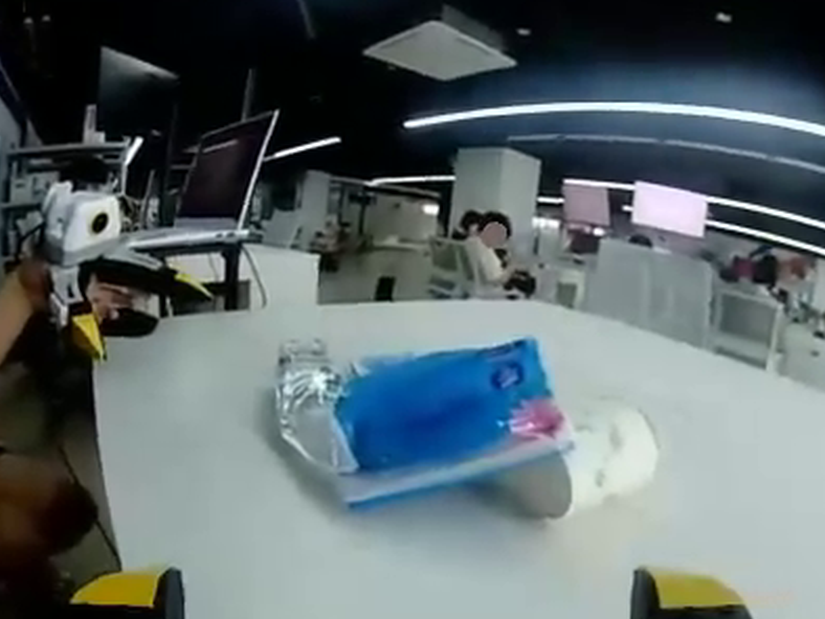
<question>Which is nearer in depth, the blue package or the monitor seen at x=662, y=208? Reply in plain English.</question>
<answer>Should be the blue package.</answer>
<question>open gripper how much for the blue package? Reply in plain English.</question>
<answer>About 6.2 cm across.</answer>
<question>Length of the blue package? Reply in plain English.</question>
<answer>12.5 cm, roughly.</answer>
